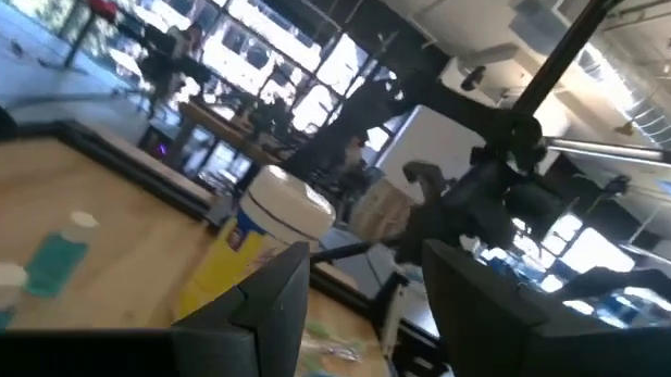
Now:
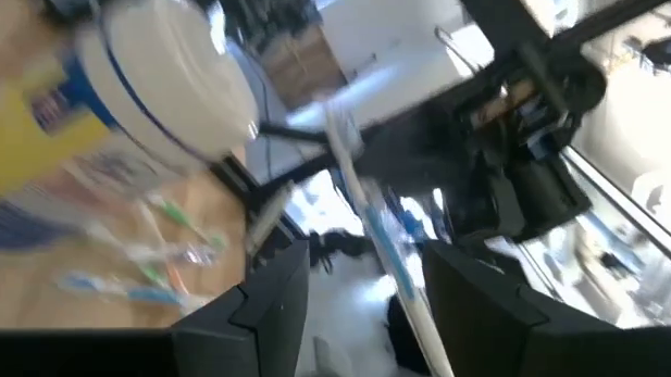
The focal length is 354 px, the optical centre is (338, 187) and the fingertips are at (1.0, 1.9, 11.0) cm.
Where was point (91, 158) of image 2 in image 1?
[257, 257]
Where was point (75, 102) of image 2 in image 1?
[245, 230]
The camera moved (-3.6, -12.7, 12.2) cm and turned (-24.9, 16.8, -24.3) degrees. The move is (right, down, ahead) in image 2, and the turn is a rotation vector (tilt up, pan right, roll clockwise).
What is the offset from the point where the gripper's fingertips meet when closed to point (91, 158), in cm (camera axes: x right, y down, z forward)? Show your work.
Same point in image 1: (257, 257)
Lens distortion: small
Corrected for the turn = (257, 257) rotated by (24.9, -16.8, 24.3) degrees = (142, 31)
Parallax in y = 31 - 158 = -127 px
Pixels from centre = 31 - 187 = -156 px
Depth = (focal length · move down - pixels from centre · move ahead) / parallax = (354 · (-12.7) - (-156) · 12.2) / (-127) = (-4495.8 - (-1903.2)) / (-127) = -2592.6 / (-127) = 20.4 cm
Right of the camera ≈ -14.4 cm
Down from the camera ≈ -1.7 cm
Offset = (right, down, depth) - fingertips = (-14.4, -1.7, 20.4) - (1.0, 1.9, 11.0) = (-15.4, -3.6, 9.4) cm
If I closed now, would that point be between the fingertips? no
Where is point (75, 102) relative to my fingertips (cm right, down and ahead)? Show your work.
Same point in image 1: (245, 230)
Lens distortion: small
Corrected for the turn = (245, 230) rotated by (24.9, -16.8, 24.3) degrees = (135, -8)
Parallax in y = -8 - 102 = -110 px
Pixels from centre = -8 - 187 = -195 px
Depth = (focal length · move down - pixels from centre · move ahead) / parallax = (354 · (-12.7) - (-195) · 12.2) / (-110) = (-4495.8 - (-2379)) / (-110) = -2116.8 / (-110) = 19.2 cm
Right of the camera ≈ -14.4 cm
Down from the camera ≈ -4.7 cm
Offset = (right, down, depth) - fingertips = (-14.4, -4.7, 19.2) - (1.0, 1.9, 11.0) = (-15.4, -6.6, 8.2) cm
If I closed now, would that point be between the fingertips? no
